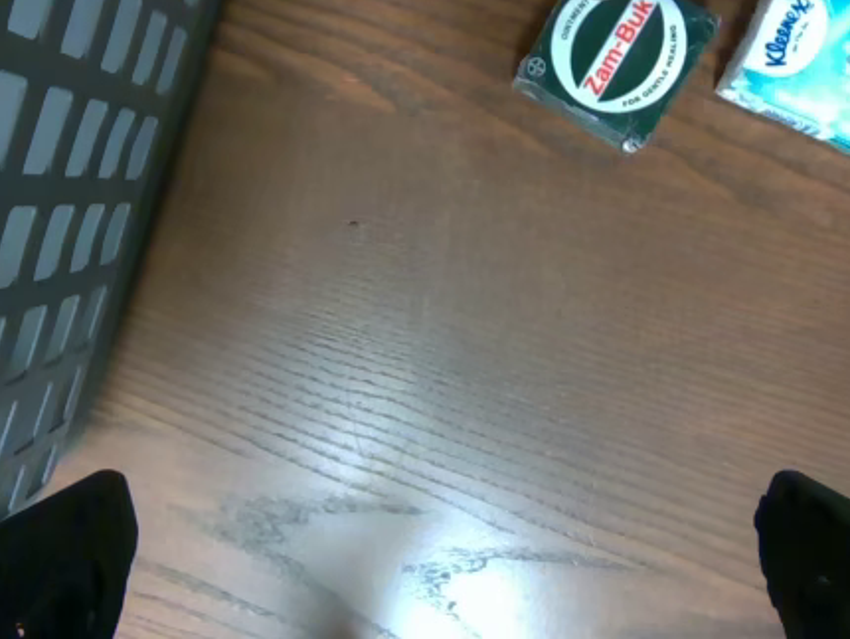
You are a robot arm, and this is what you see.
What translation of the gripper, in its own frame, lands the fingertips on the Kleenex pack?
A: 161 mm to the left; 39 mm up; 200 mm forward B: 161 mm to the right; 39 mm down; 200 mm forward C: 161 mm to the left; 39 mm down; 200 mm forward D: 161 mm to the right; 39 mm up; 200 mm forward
D
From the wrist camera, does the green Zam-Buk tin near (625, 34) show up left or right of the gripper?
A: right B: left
A
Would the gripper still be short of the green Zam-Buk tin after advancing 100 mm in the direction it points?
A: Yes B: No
A
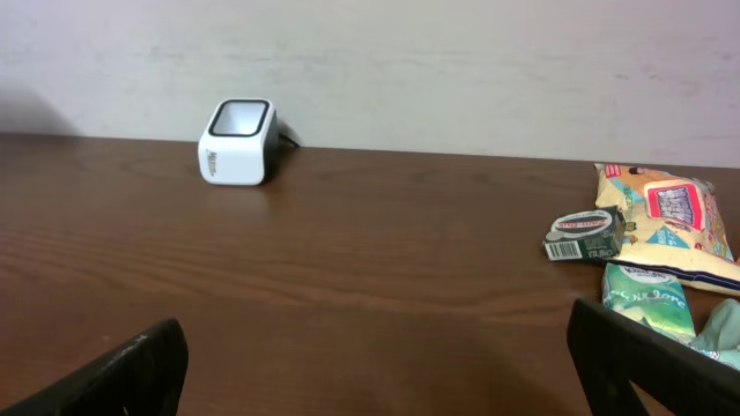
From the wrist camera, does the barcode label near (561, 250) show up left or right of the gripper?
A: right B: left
A
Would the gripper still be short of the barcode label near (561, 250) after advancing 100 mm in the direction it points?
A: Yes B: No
A
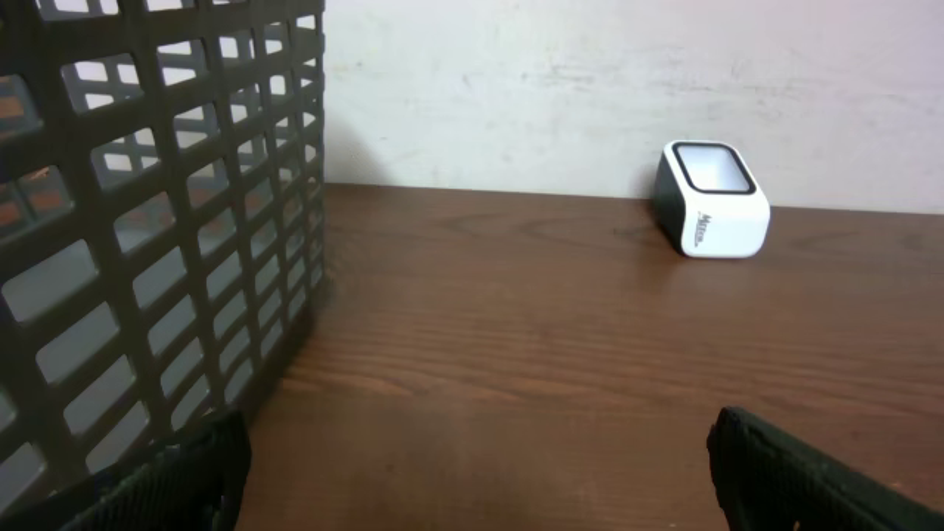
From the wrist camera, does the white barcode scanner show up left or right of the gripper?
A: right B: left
A
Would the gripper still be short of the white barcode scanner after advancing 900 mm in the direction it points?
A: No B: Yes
A
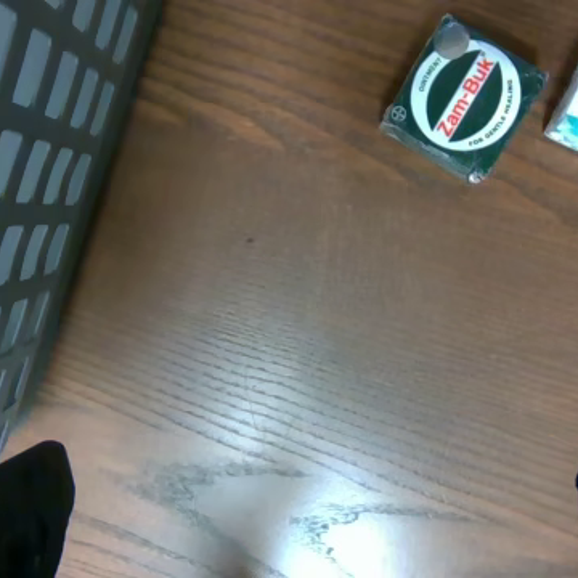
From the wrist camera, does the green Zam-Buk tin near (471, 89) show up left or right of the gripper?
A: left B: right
B
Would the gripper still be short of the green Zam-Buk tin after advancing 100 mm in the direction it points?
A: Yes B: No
A
